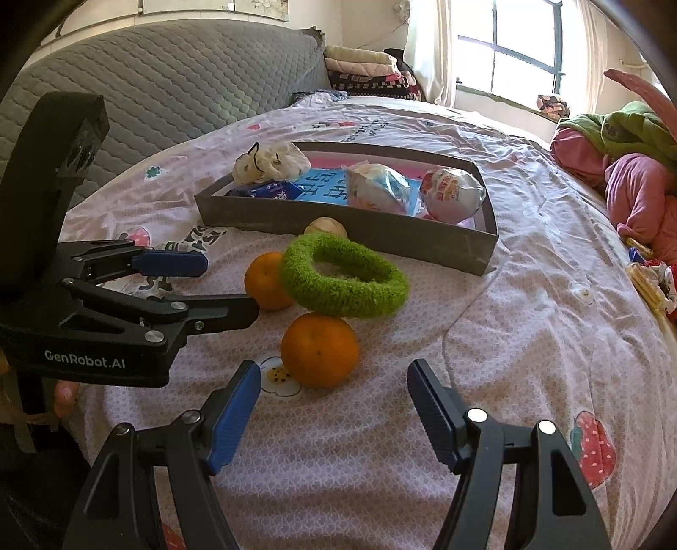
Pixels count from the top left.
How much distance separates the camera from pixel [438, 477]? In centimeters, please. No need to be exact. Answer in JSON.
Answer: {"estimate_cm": 9}
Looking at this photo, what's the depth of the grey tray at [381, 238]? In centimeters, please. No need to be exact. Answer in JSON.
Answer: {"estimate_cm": 20}
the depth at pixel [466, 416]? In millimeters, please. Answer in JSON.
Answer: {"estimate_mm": 71}
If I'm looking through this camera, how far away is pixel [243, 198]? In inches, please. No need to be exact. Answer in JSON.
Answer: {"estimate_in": 9}
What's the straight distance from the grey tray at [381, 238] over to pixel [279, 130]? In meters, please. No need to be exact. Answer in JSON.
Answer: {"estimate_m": 0.48}
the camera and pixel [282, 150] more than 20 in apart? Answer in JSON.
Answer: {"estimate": false}
